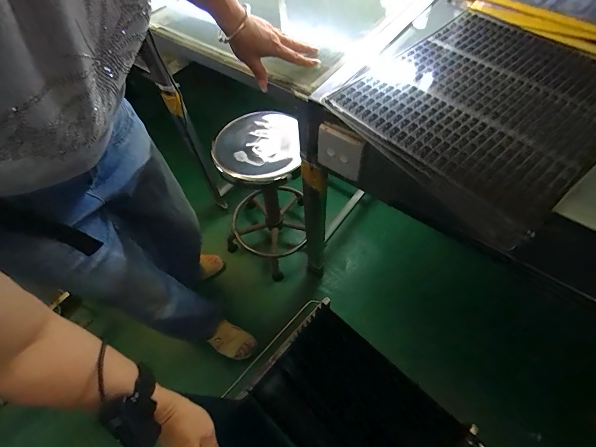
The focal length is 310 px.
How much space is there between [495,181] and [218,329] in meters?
0.89

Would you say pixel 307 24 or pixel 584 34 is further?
pixel 307 24

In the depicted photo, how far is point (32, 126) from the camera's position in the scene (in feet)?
0.70

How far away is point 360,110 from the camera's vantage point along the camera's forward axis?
1.570 ft

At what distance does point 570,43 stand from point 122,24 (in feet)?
2.40

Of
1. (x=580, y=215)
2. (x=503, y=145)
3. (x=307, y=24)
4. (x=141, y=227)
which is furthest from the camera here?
(x=307, y=24)

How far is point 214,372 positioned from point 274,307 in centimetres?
31.1

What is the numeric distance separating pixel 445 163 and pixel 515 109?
0.16 m

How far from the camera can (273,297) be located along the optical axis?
1.18m

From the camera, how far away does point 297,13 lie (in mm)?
1002

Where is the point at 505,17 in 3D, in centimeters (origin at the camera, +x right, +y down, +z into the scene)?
(40.3, -40.1, 60.0)

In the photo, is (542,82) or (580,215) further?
(542,82)

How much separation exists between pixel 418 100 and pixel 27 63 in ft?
1.53

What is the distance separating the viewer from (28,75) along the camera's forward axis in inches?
7.84

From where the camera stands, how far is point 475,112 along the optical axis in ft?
1.53

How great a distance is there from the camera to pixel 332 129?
1.662 feet

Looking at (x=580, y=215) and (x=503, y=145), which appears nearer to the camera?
(x=580, y=215)

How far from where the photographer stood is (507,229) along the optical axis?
1.258 feet

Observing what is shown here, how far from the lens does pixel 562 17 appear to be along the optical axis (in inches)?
22.09

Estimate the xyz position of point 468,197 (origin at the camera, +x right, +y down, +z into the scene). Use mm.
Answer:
(223, -34, 404)

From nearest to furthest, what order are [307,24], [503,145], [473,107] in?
[503,145] < [473,107] < [307,24]

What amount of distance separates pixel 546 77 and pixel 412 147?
285 mm

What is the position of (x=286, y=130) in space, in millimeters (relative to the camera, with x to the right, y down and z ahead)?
(-33, -263, 874)
